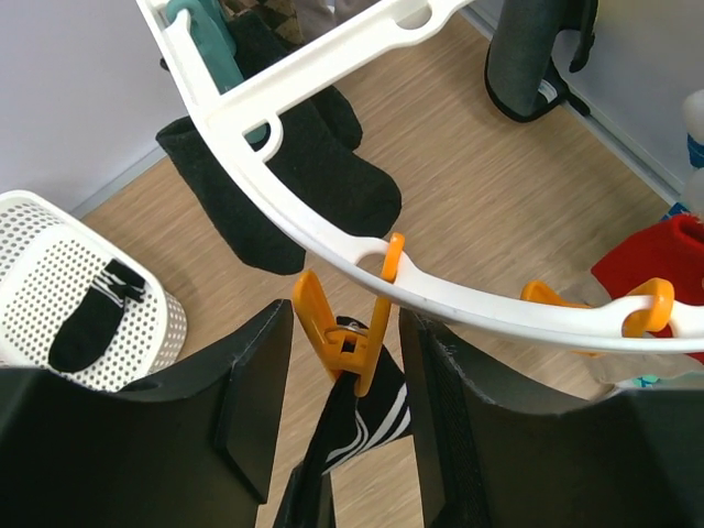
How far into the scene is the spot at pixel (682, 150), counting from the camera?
478 millimeters
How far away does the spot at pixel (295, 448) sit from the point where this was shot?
488 millimeters
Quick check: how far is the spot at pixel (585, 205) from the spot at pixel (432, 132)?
205 millimeters
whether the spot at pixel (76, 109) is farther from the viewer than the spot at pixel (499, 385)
Yes
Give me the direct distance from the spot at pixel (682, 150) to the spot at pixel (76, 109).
732 millimeters
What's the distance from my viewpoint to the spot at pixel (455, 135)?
550 millimeters
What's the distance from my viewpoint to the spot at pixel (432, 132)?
557 millimeters
